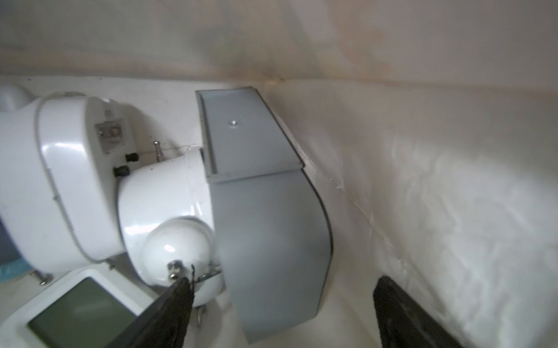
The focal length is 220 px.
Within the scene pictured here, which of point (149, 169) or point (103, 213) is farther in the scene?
point (149, 169)

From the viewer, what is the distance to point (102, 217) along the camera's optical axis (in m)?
0.111

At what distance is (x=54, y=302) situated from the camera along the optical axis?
4.54 inches

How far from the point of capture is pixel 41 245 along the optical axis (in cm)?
11.0

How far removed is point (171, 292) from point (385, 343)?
0.088 m

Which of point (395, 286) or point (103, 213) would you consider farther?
point (103, 213)

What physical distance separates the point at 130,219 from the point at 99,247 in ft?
0.077

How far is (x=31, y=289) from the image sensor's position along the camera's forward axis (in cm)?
11.6

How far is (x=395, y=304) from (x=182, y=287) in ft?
0.272

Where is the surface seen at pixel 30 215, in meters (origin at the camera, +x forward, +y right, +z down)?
(0.103, -0.115, 0.018)

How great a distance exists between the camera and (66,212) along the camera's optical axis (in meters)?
0.106

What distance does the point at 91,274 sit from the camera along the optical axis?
127 mm

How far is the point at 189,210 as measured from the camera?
11.7 cm

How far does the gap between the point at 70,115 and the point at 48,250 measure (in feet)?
0.210

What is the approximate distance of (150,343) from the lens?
7.0cm

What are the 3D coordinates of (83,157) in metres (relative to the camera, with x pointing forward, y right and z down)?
(0.102, -0.090, -0.007)

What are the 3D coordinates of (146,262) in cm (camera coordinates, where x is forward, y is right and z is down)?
(10.7, -6.4, 4.0)

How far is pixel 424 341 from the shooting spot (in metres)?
0.065

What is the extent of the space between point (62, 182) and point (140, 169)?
0.036 metres

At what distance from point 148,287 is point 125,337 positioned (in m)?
0.075

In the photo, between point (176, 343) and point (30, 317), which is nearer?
point (176, 343)
